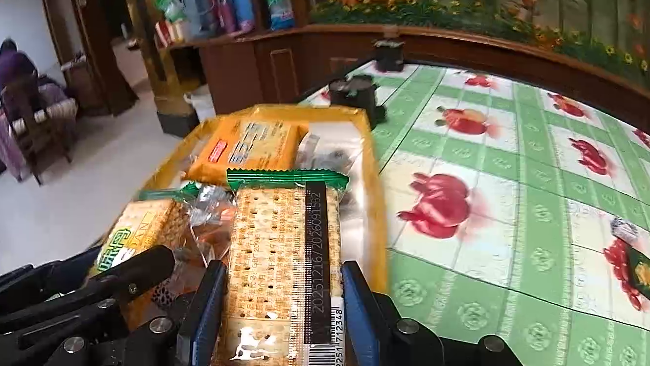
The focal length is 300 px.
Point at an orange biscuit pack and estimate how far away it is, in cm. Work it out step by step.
Location: (240, 143)
Endpoints: (203, 147), (295, 156)
Size in the image = √((295 − 203)² + (156 − 147)²) = 92 px
Real size ≈ 7.0 cm
Distance from the camera = focal length × real size / size in the image = 300 × 7.0 / 92 = 22.8 cm
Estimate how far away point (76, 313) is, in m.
0.08
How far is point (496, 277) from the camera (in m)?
0.17
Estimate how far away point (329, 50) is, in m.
1.31
